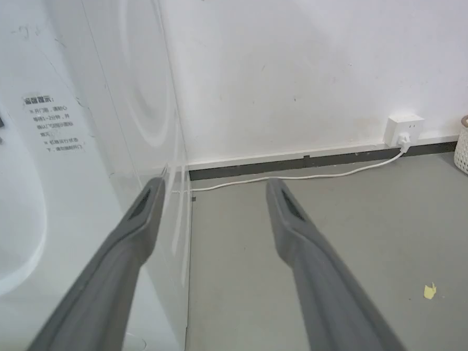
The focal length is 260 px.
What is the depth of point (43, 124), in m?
0.196
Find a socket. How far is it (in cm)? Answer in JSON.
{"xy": [407, 122], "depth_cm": 75.8}
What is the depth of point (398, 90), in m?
0.729
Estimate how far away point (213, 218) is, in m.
0.731
